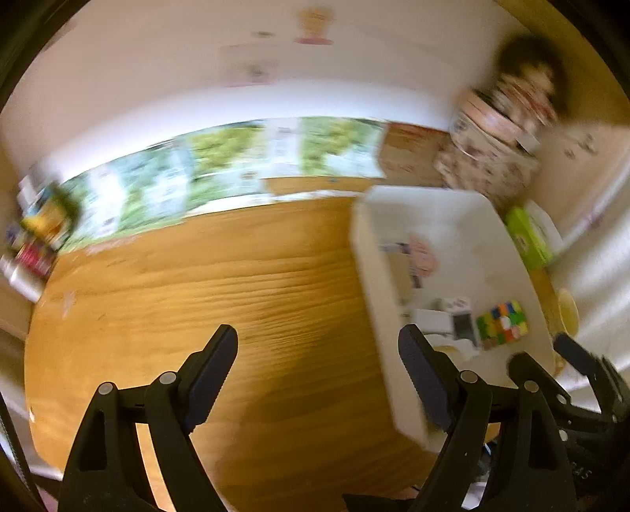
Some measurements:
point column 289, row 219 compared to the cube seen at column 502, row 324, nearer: cube seen at column 502, row 324
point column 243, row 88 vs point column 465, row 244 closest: point column 243, row 88
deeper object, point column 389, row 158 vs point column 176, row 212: point column 389, row 158
